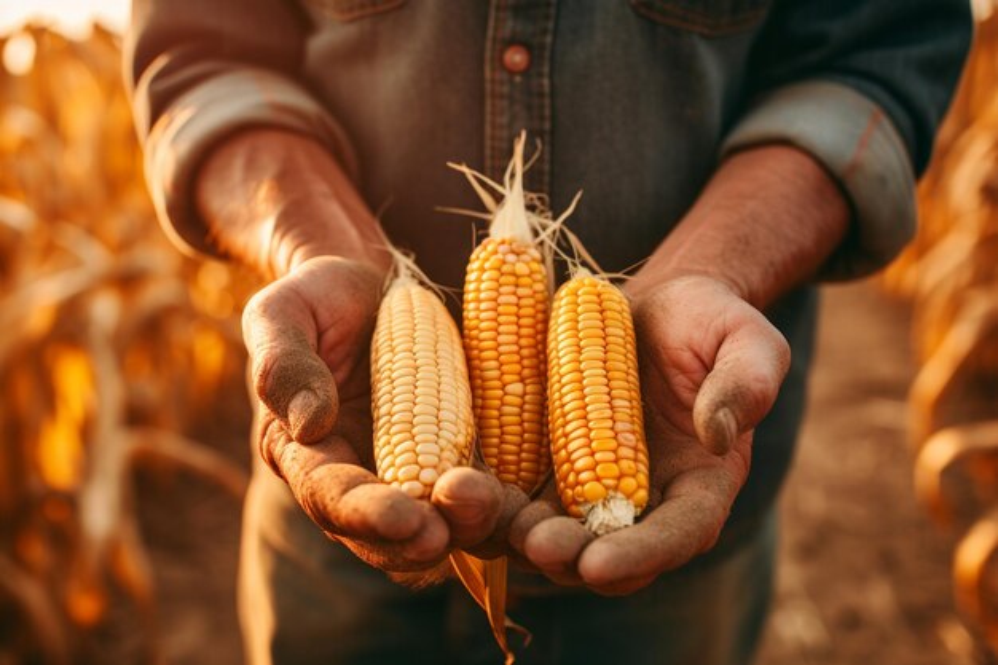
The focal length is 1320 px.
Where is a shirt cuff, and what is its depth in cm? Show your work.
Pixel: (214, 126)
Endpoints: (150, 187), (303, 90)
Apparent size = sqrt((303 - 150)^2 + (187 - 90)^2) = 181 px
Physical size ≈ 10.7 cm
Distance from the camera = focal length * physical size / apparent size = 1320 * 10.7 / 181 = 78.0 cm
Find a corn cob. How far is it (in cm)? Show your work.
Pixel: (510, 338)
Endpoints: (517, 141), (517, 485)
Apparent size = 485 - 141 = 344 px
Physical size ≈ 18.3 cm
Distance from the camera = focal length * physical size / apparent size = 1320 * 18.3 / 344 = 70.2 cm
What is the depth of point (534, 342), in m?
0.715
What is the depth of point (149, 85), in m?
0.808
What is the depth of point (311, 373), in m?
0.610
